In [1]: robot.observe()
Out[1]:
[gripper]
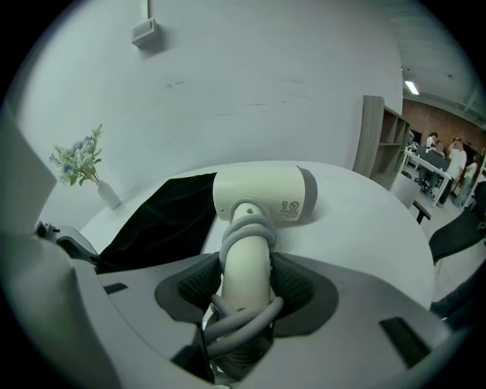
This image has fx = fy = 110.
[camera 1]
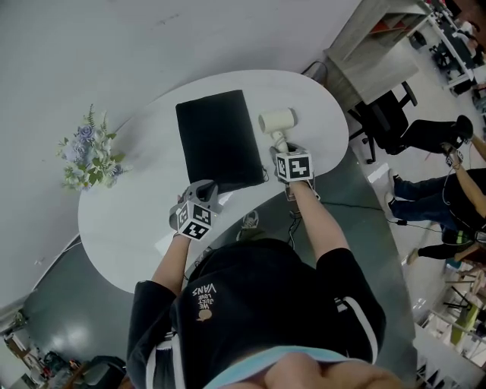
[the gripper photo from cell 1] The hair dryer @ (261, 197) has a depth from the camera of 128 mm.
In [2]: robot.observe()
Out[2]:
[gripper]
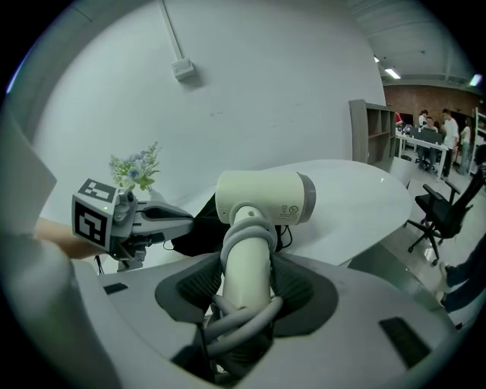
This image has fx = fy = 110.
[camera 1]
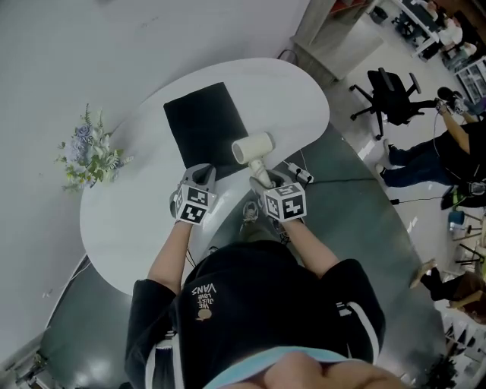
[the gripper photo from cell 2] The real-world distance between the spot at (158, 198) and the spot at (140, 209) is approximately 368 mm.
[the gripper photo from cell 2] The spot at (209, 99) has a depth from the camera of 431 mm.
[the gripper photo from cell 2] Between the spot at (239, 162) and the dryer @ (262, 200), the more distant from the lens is the spot at (239, 162).
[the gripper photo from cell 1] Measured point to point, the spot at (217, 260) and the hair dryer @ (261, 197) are 79 mm apart.
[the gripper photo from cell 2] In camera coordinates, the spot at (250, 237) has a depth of 99 mm.
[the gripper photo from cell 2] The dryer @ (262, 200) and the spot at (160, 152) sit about 601 mm from each other.
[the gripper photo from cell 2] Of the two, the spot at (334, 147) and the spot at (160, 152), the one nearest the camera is the spot at (160, 152).
